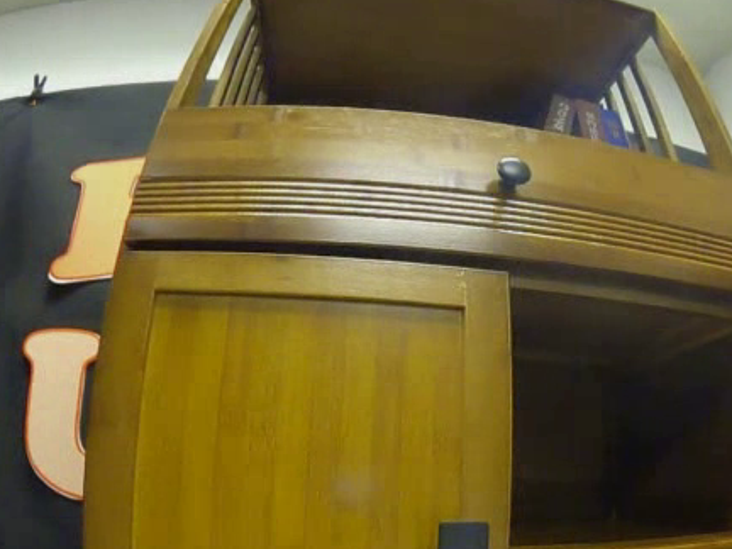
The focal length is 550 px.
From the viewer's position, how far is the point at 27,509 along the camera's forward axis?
0.731 meters

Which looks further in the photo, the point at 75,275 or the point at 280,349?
the point at 75,275

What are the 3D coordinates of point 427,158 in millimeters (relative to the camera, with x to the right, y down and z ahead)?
(42, -96, 379)

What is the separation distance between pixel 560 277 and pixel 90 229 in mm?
852

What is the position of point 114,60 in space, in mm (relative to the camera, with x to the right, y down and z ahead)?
(-600, -640, 1144)

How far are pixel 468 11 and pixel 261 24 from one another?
1.009ft

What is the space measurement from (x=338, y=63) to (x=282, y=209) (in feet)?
2.028

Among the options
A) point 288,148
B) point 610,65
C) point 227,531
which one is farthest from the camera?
point 610,65

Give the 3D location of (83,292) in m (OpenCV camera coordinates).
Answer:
(-0.497, 0.009, 0.874)

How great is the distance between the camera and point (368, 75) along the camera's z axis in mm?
880

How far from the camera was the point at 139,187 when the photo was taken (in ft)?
1.177

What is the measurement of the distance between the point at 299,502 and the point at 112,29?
1.458 metres

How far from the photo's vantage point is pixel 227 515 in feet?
0.894

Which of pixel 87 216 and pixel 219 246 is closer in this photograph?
pixel 219 246

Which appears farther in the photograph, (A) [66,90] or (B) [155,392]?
(A) [66,90]

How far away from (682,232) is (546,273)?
13.7 centimetres

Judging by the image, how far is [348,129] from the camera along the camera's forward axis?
387 mm

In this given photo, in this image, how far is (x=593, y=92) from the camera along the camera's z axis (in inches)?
34.64

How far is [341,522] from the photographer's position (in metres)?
0.276

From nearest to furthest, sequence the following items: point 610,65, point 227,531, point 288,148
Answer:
point 227,531 → point 288,148 → point 610,65

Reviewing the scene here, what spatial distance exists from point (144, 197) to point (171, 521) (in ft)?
0.792

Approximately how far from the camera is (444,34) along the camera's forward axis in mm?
791

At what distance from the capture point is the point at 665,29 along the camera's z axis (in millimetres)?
689
